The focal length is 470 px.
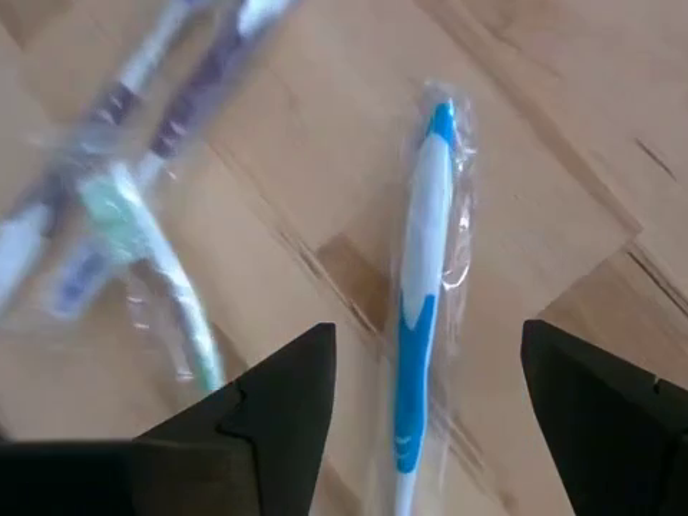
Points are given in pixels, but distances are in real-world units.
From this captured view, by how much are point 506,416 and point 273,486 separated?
106mm

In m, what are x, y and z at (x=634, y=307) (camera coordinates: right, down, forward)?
(0.093, 0.016, 0.138)

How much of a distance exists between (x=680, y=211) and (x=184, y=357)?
173 millimetres

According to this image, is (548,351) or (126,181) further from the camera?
(126,181)

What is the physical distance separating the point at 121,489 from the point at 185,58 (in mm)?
160

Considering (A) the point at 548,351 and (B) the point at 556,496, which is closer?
(A) the point at 548,351

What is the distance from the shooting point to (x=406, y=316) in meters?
0.145

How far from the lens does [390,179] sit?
0.153m

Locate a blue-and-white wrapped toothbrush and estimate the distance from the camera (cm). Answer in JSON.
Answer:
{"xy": [414, 273], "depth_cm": 14.4}

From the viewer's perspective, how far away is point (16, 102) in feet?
0.589

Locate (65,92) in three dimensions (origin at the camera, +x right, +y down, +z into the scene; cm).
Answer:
(-9.9, -5.9, 17.5)

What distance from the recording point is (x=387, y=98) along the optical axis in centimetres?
15.2

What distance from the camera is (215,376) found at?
0.162 metres

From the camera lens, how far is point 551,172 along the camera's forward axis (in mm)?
142

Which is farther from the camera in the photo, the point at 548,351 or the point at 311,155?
the point at 311,155

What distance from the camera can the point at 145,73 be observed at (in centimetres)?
16.8

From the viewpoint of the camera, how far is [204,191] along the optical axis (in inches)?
6.55

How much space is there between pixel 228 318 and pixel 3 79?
0.120 metres
